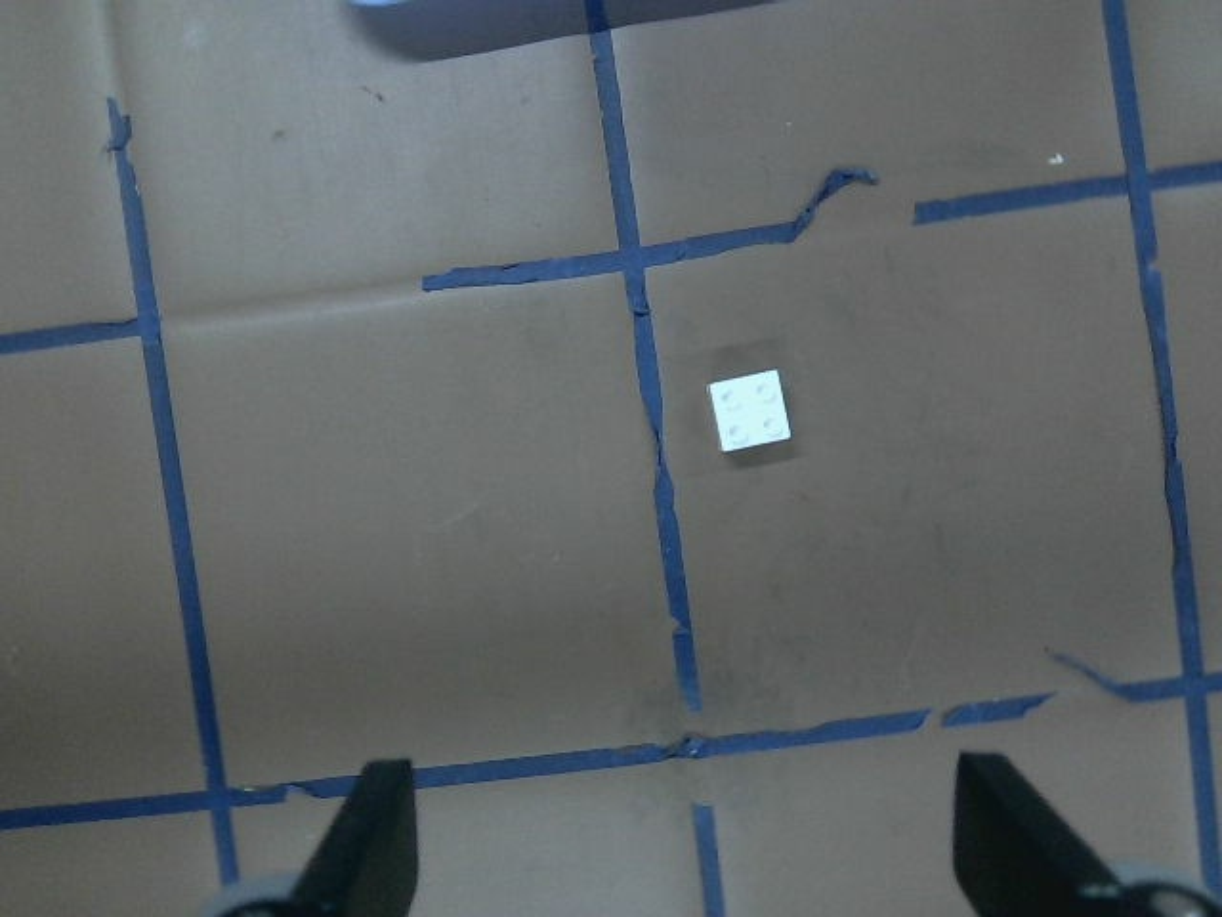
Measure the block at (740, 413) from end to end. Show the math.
True span ≈ 3.3 cm
Edges: (714, 419), (785, 404)
Span in pixels = √((785 − 714)² + (419 − 404)²) = 73 px
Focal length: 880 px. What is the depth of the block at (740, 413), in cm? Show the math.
Distance = focal length × true span / span in pixels = 880 × 3.3 / 73 = 39.8 cm
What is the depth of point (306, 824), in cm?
44.3
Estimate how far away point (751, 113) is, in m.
0.42
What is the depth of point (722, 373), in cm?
42.7
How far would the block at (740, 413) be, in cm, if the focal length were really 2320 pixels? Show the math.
Distance = focal length × true span / span in pixels = 2320 × 3.3 / 73 = 104.9 cm
